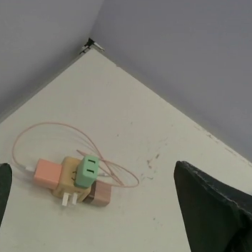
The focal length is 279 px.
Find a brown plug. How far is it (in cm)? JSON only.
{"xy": [102, 194], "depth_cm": 50.4}
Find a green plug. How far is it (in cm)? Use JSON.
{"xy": [87, 169], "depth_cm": 44.1}
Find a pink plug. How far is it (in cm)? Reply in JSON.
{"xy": [48, 172], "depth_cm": 46.6}
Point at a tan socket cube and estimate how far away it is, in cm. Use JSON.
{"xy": [69, 176], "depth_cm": 47.0}
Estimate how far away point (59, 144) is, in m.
0.567
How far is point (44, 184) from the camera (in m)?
0.466
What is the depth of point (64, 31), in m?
0.643
